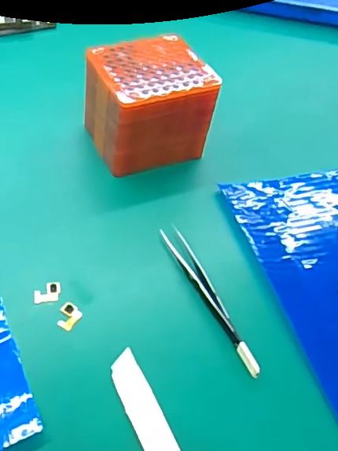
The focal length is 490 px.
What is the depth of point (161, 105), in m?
0.391
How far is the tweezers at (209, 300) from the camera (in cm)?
34.6
